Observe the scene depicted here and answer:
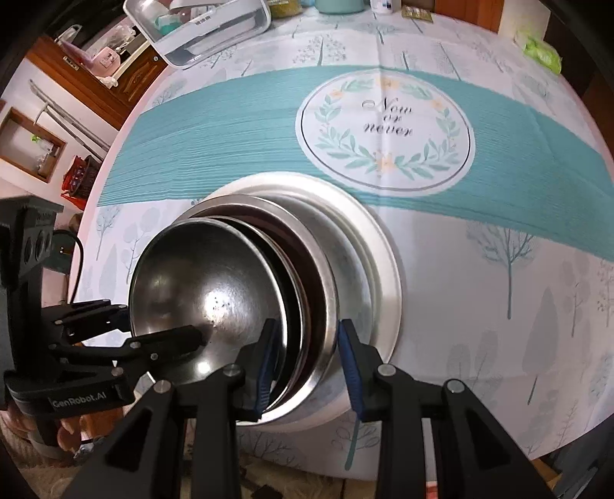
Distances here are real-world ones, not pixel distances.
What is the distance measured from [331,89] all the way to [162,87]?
431 millimetres

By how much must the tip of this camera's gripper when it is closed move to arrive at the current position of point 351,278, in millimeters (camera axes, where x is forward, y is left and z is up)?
(36, -30, 26)

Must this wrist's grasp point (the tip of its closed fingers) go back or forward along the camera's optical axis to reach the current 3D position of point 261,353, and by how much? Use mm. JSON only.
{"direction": "back", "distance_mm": 40}

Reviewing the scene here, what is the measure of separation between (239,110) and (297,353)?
29.9 cm

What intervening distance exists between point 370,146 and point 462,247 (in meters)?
0.128

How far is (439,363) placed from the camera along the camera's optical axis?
157 mm

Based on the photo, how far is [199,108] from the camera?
279 mm

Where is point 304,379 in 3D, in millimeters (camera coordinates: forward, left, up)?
(115, 2, -61)

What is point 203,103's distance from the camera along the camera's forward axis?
0.918 ft

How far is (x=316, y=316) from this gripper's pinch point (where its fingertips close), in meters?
0.014

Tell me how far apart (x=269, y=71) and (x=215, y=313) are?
0.347 metres

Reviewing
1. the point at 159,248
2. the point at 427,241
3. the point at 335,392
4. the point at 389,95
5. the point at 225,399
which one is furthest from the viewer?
the point at 389,95

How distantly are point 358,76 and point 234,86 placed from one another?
0.187 metres

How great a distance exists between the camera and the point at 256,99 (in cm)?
25.3

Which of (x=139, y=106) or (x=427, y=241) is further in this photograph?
(x=139, y=106)

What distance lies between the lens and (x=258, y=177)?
0.202m

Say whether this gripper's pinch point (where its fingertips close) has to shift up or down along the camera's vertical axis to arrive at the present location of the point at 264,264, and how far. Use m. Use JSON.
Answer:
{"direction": "up", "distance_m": 0.036}

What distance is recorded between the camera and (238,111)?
254mm

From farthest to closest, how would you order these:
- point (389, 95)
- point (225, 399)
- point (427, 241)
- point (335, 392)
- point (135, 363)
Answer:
point (389, 95), point (427, 241), point (335, 392), point (135, 363), point (225, 399)

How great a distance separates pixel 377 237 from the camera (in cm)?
16.8

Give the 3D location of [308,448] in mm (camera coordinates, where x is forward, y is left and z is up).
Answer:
(162, -1, -165)

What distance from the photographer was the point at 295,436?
0.548ft

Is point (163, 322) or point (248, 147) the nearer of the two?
point (163, 322)

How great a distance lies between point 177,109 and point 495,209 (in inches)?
18.90

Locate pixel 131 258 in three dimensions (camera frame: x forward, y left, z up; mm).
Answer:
(246, 233, 7)

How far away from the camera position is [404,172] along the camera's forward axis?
0.631ft
